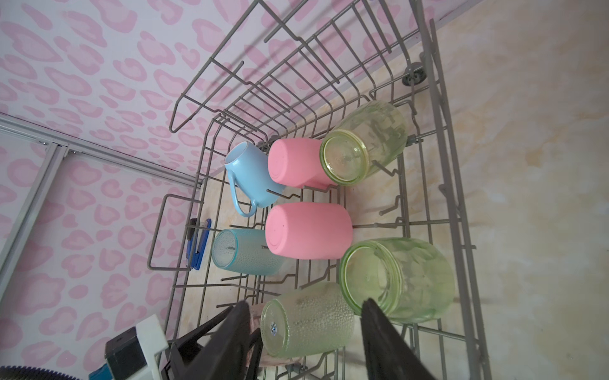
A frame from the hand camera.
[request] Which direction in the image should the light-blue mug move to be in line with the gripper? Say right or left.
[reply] Right.
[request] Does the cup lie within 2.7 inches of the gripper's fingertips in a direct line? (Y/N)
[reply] N.
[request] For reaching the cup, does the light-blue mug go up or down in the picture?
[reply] Down.
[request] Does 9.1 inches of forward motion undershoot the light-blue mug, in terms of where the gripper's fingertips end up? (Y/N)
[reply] Y.
